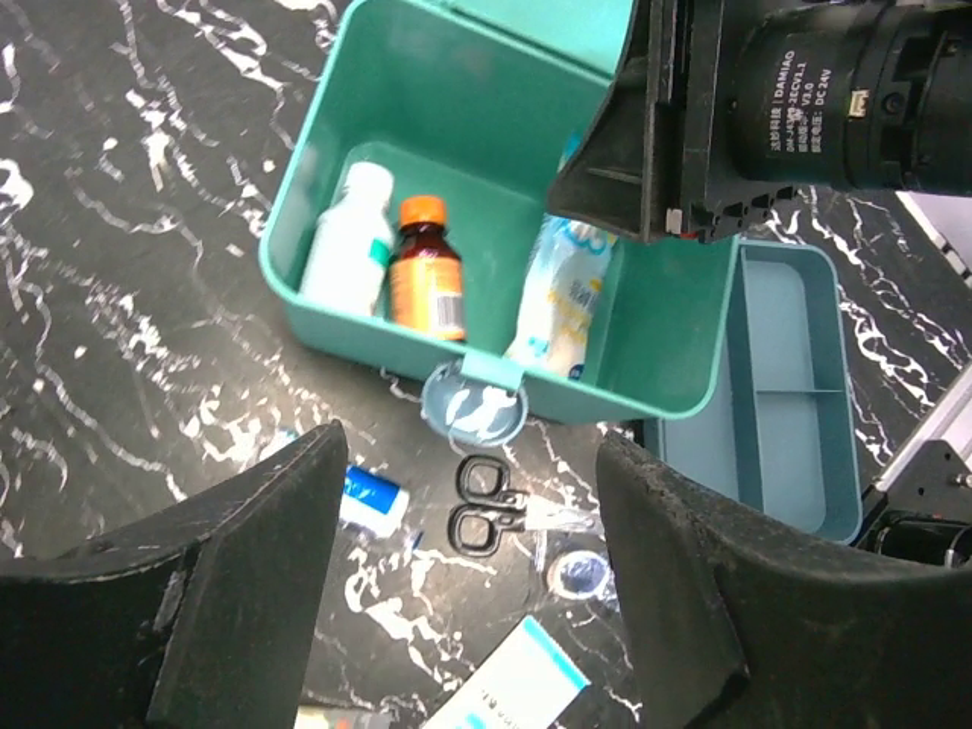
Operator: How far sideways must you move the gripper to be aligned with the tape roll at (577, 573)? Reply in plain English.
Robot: The side-to-side move that centers the gripper on the tape roll at (577, 573) is 6 centimeters to the right.
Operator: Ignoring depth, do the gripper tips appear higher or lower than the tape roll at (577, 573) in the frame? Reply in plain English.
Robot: The gripper tips are higher in the frame.
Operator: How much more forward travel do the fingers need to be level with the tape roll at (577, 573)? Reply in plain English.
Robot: In the gripper's forward direction, the gap from the tips to the tape roll at (577, 573) measures 6 centimeters.
